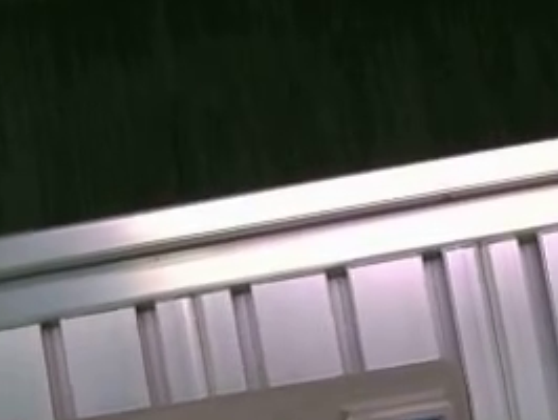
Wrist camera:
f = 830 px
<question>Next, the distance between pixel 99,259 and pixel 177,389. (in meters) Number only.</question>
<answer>0.062</answer>
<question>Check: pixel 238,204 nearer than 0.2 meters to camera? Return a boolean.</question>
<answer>false</answer>
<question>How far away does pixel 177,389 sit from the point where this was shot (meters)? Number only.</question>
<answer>0.337</answer>
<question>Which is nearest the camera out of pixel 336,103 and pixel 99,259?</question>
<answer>pixel 99,259</answer>
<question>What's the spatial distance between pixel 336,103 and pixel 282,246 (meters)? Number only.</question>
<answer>0.842</answer>
